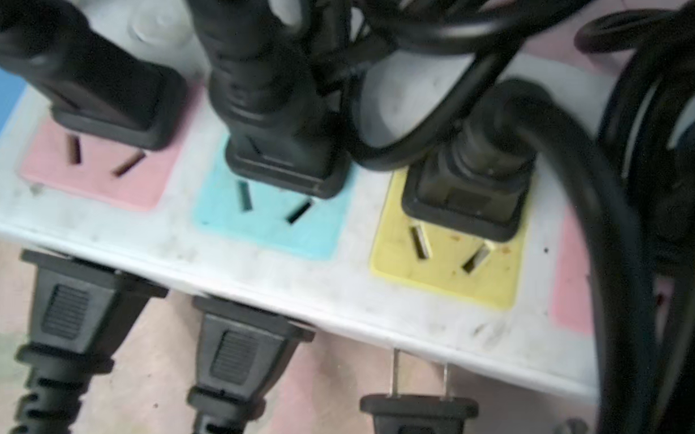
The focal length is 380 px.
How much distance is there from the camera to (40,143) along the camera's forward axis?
0.10 m

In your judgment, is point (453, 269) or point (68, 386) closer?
point (453, 269)

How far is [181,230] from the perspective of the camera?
0.09 m

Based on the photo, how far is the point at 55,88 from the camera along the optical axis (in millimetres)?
84

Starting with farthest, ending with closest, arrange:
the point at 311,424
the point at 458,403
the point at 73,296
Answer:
the point at 311,424
the point at 73,296
the point at 458,403

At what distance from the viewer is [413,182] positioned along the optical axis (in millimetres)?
82

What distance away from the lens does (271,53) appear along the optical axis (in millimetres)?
67

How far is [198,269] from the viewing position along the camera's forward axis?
0.09 meters

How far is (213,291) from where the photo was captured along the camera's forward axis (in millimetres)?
91

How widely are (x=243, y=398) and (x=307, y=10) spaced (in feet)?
0.27

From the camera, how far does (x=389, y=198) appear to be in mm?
86

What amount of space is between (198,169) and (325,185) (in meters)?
0.03

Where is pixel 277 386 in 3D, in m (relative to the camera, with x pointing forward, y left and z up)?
(0.125, 0.022, -0.052)

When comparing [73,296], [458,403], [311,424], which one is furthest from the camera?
[311,424]

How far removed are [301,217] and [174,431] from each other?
89 mm

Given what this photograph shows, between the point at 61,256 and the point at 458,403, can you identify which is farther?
the point at 61,256

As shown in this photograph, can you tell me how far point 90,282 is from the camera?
9.9 cm

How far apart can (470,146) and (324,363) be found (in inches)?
3.40

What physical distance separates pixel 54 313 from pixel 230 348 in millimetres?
43

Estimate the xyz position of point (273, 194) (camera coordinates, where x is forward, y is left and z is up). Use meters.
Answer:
(0.091, 0.016, 0.004)

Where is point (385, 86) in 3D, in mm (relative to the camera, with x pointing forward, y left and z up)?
(93, -10, 28)

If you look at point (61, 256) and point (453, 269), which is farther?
point (61, 256)

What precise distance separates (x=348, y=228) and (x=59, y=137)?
0.233ft
